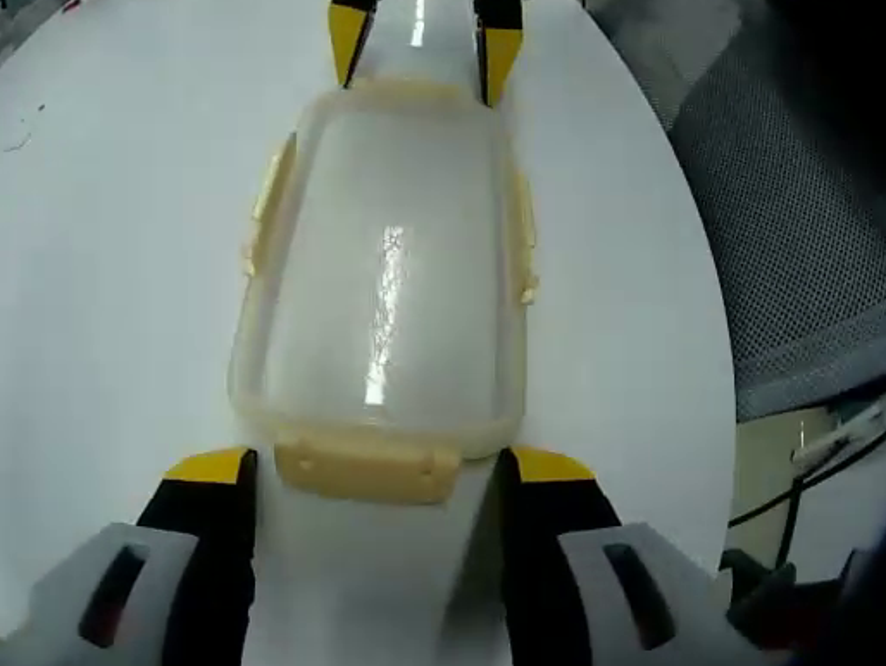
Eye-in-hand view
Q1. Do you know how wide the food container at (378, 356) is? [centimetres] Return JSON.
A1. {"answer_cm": 11.5}

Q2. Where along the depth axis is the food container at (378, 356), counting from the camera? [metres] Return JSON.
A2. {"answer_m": 0.134}

